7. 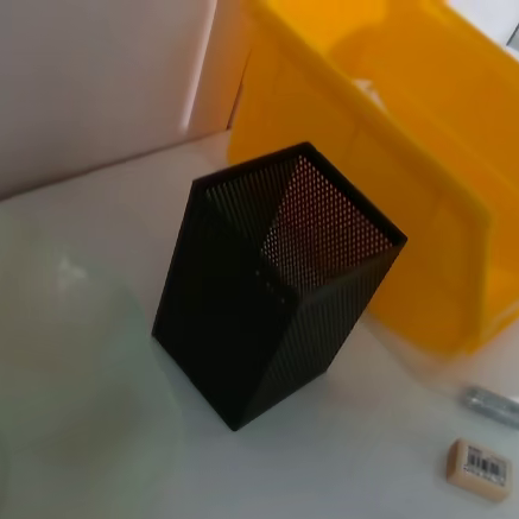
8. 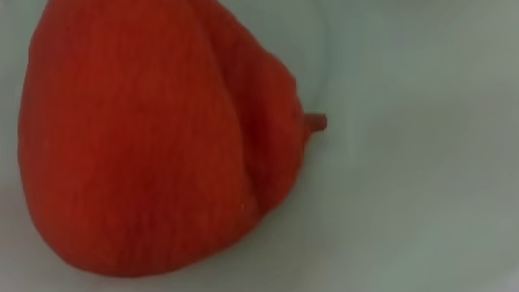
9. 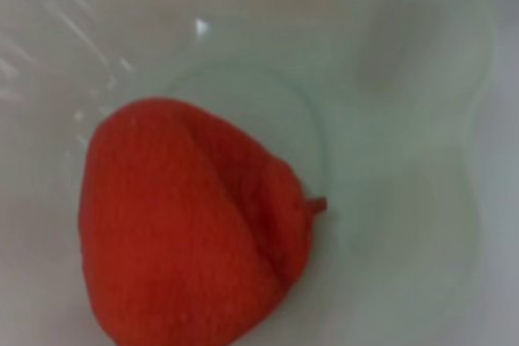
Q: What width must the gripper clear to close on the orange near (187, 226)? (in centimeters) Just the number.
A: 7.5
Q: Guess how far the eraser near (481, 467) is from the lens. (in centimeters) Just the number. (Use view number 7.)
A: 38.5
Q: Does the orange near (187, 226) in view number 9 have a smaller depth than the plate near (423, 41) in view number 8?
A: Yes.
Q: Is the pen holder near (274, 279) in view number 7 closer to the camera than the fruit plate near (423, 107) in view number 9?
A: No.
